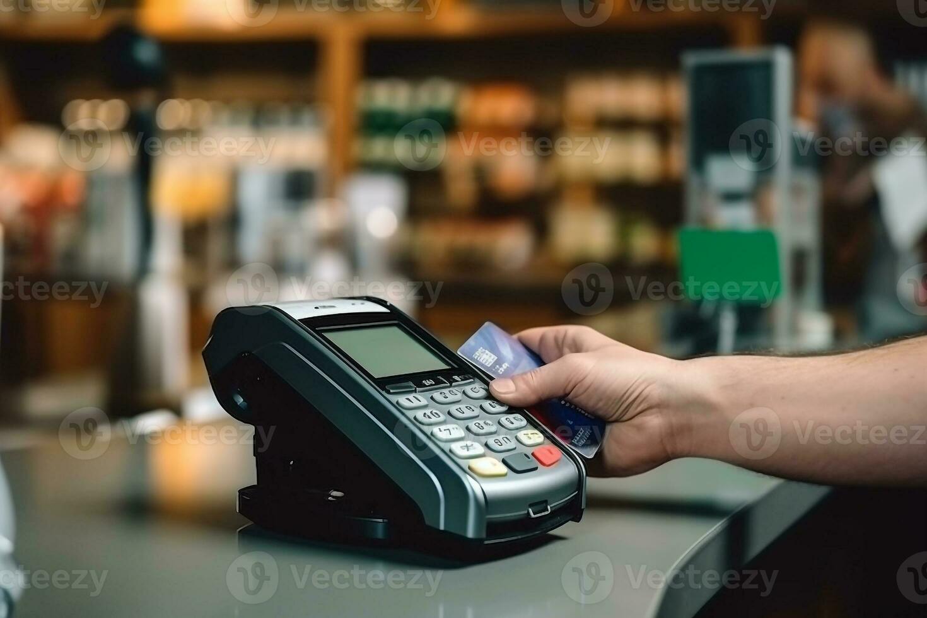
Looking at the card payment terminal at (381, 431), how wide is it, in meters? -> 0.098
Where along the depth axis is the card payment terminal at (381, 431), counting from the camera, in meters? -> 0.695
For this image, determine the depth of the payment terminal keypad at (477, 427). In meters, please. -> 0.717
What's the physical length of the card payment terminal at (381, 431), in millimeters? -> 178
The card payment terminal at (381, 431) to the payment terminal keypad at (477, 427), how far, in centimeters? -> 4.6
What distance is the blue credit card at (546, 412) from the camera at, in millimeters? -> 779
